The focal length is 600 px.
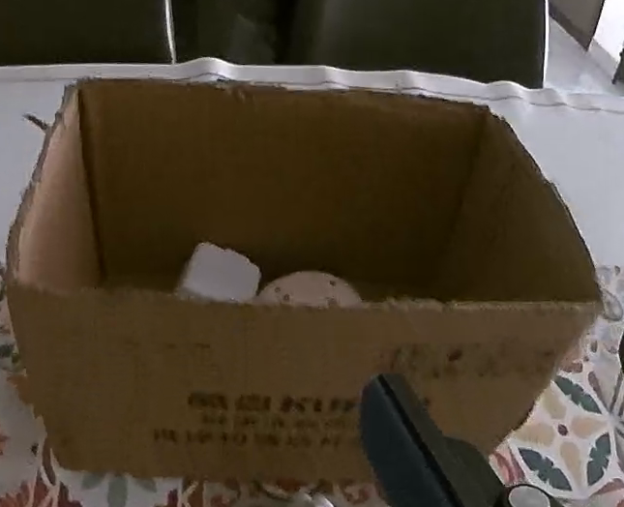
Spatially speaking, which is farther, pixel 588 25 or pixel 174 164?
pixel 588 25

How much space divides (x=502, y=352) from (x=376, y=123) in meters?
0.146

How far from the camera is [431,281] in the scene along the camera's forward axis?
406 millimetres

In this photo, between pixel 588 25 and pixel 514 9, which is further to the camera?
pixel 588 25

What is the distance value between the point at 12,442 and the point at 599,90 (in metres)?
2.820

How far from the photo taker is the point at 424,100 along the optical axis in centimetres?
31.2

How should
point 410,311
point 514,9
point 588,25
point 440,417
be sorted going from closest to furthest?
point 410,311 → point 440,417 → point 514,9 → point 588,25

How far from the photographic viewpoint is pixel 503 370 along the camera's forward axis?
23.5 cm

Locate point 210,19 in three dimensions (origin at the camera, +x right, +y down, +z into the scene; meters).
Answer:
(-0.278, -0.685, 1.634)

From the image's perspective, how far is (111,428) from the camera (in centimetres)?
24.7

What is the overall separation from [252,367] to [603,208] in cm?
45.3

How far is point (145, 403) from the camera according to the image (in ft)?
0.760

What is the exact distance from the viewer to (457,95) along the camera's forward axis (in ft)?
2.093

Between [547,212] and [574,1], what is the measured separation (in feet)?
11.042

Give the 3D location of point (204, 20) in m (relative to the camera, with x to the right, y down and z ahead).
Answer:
(-0.296, -0.685, 1.636)

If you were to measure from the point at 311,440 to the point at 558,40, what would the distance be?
3.166 m

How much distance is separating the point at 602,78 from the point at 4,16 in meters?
2.793

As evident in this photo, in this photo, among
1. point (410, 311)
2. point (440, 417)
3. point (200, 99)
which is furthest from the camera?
point (200, 99)

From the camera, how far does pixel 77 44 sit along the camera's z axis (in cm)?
59.9

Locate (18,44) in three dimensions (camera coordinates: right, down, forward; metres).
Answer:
(-0.326, -0.241, 0.587)

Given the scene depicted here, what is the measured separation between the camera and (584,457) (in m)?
0.344

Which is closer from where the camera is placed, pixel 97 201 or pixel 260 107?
pixel 260 107

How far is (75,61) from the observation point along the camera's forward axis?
606 mm
